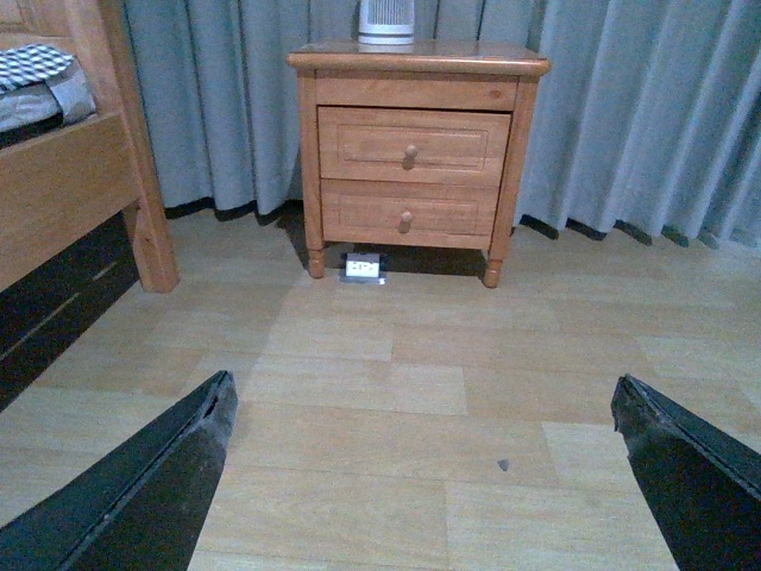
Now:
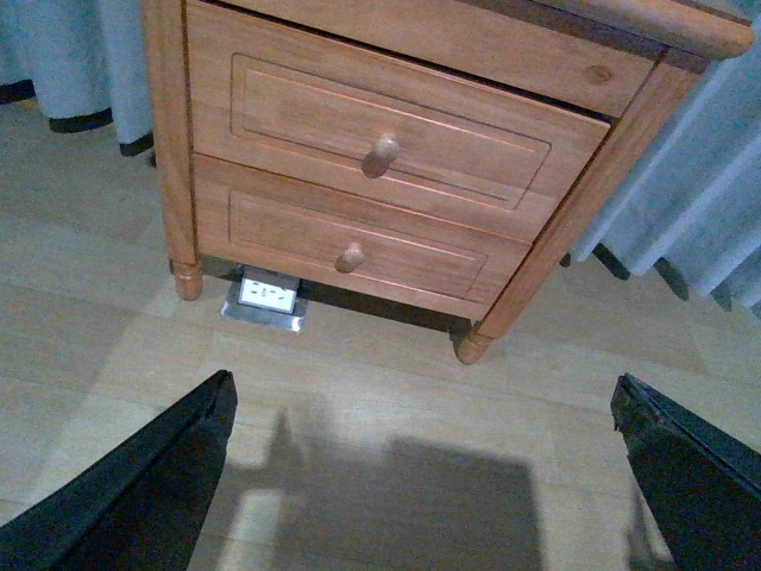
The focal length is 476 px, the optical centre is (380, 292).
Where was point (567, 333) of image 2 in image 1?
hidden
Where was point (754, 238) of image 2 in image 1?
out of view
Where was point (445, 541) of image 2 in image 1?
out of view
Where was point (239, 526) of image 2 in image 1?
out of view
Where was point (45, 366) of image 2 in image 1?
hidden
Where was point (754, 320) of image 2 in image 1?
out of view
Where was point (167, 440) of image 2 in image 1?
on the gripper
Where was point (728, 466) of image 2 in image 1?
on the gripper
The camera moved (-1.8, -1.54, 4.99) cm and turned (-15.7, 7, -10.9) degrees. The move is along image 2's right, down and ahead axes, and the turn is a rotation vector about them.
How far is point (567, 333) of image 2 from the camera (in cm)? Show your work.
In image 1: hidden, so can't triangulate
Depth by eye: about 81.3 cm
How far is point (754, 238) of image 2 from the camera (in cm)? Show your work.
In image 1: out of view, so can't triangulate
Depth by eye: about 82.1 cm
